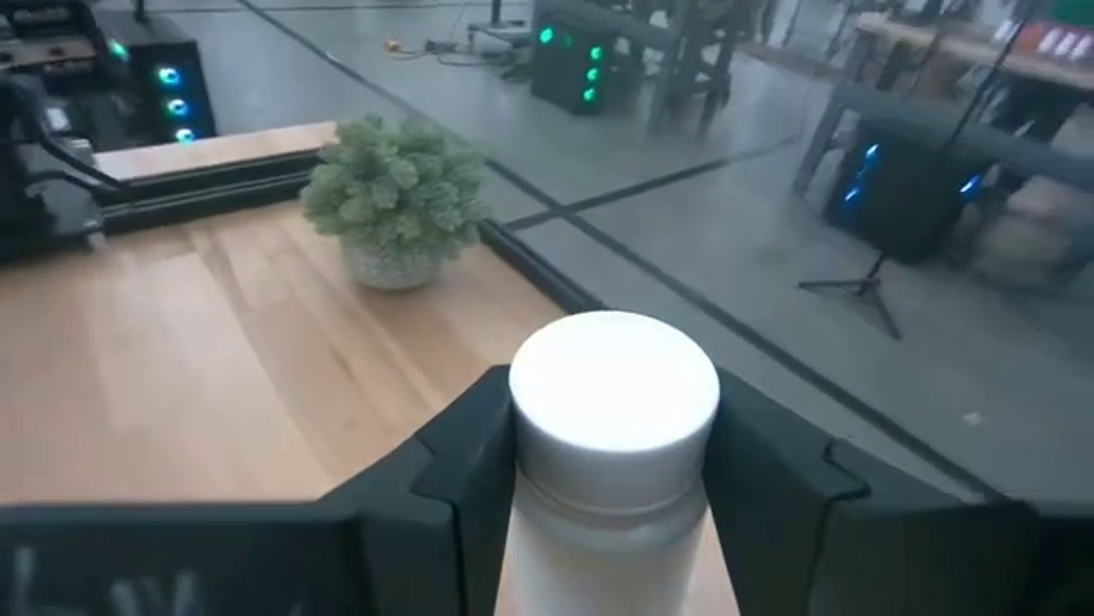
Which one is the better candidate to be covered up by placing the other over it, the bushy green potted plant or the white bottle cap at pixel <612, 377>?
the white bottle cap
Reading the picture like a line of English text, which of the white bottle cap at pixel <612, 377> or the bushy green potted plant would you reach first?
the bushy green potted plant
Would a photo of the bushy green potted plant taken from the same distance as one of the white bottle cap at pixel <612, 377> show it smaller?
no
If this photo were mirrored horizontally, which would appear on the left, the white bottle cap at pixel <612, 377> or the bushy green potted plant?
the white bottle cap
If an ultrasonic sensor beside the lens pinged both, which echo would return last: the bushy green potted plant or the white bottle cap at pixel <612, 377>?
the bushy green potted plant
